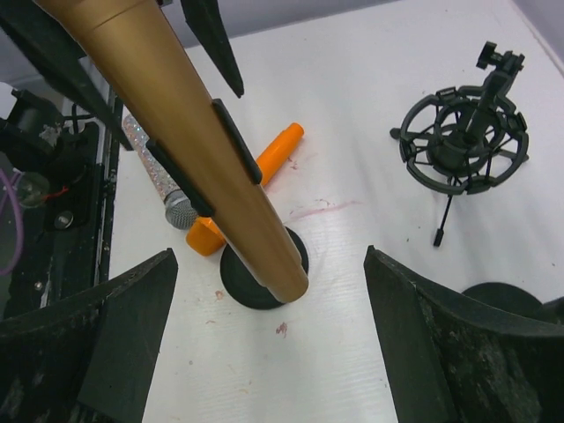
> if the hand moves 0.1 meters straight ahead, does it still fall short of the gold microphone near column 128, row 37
No.
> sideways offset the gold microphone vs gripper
About 0.054 meters to the left, I think.
